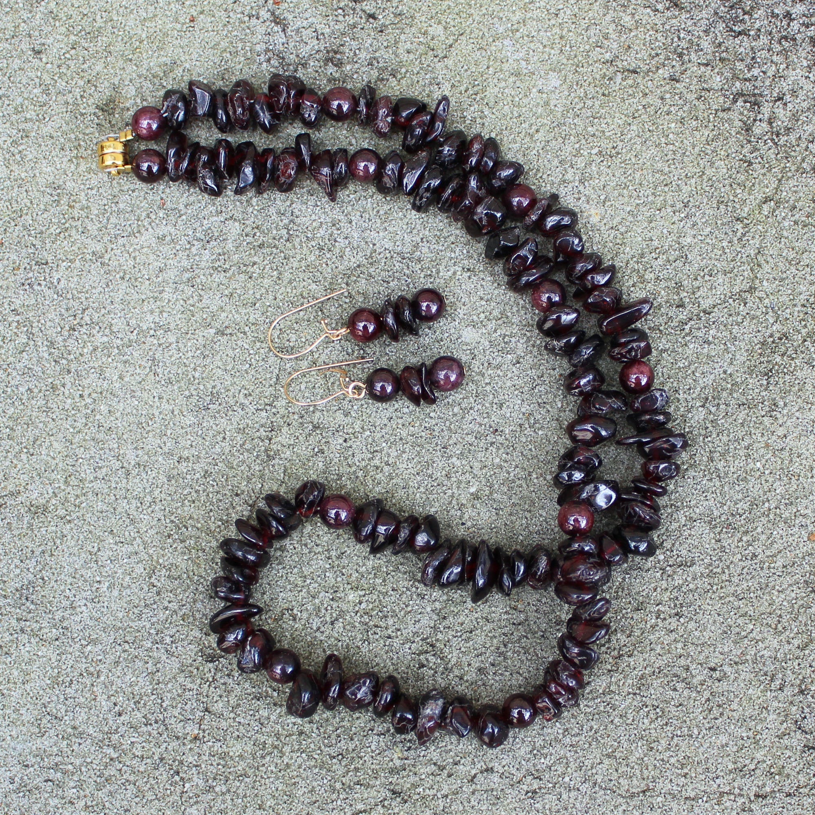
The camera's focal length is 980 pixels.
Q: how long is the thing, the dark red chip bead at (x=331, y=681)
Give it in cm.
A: 1.0 cm
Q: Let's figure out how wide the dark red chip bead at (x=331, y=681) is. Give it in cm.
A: 0.4 cm
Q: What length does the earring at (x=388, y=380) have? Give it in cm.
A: 3.4 cm
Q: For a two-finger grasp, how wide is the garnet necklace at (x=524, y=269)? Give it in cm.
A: 12.4 cm
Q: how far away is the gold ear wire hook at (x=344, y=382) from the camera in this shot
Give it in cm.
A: 18.8 cm
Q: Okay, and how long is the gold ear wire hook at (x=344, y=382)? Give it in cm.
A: 1.8 cm
